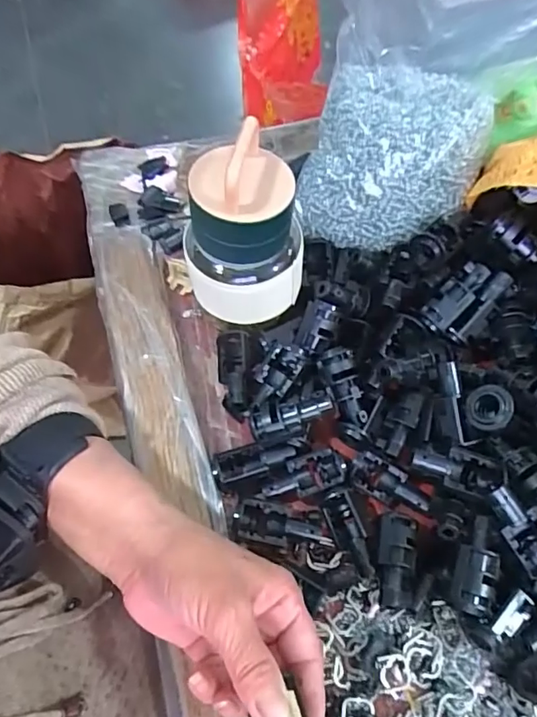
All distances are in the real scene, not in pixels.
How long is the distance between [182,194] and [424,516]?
0.994 ft

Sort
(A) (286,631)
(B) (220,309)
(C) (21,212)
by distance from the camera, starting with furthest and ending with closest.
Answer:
(C) (21,212) > (B) (220,309) > (A) (286,631)

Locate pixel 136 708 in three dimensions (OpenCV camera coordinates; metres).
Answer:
(-0.074, 0.198, 0.263)

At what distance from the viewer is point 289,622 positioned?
0.758ft

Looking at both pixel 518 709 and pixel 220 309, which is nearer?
pixel 518 709

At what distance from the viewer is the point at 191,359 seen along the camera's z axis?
0.37 m

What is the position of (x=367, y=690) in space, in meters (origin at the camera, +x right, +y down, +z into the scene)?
(0.055, 0.186, 0.258)

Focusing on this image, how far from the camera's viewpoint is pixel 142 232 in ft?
1.33

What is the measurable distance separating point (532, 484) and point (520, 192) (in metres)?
0.20

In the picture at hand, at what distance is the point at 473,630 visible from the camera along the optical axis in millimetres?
253

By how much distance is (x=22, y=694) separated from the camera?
0.720 ft

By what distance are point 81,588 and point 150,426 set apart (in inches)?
4.14

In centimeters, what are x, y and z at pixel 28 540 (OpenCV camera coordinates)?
(-11.9, 9.2, 24.3)

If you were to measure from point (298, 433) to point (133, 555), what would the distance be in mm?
122

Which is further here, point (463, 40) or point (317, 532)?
point (463, 40)

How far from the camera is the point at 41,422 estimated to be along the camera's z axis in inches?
10.36

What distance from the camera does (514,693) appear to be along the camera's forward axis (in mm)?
252

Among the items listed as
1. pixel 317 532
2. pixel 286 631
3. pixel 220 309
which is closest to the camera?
pixel 286 631

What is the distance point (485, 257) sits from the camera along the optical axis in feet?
1.13

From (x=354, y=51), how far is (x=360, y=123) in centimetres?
5.7

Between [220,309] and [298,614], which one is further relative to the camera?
[220,309]

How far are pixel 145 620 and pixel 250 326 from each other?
19.8cm

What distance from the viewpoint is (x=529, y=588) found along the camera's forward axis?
25.8 cm
